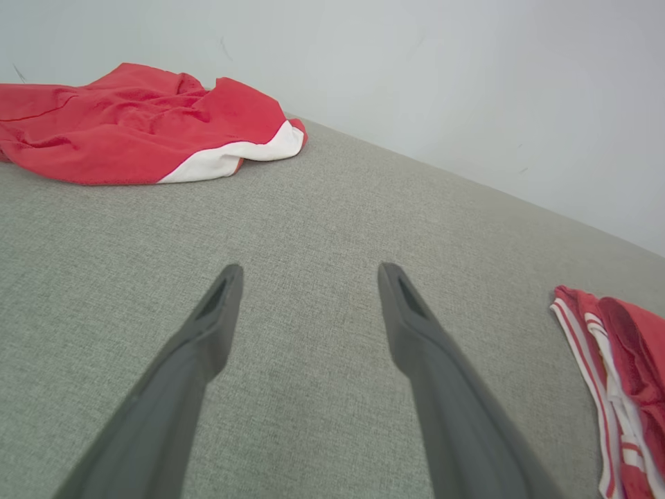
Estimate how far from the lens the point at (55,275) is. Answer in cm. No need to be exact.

It's 19 cm away.

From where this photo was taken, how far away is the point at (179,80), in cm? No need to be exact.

The camera is 41 cm from the point at (179,80).

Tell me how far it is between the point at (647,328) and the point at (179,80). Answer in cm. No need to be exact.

It's about 53 cm.

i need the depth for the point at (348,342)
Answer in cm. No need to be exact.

I'd say 21 cm.

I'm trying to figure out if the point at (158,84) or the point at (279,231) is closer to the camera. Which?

The point at (279,231) sits closer.

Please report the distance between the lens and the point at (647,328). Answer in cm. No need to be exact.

25 cm or so.

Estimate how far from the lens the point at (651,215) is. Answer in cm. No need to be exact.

Estimated at 66 cm.

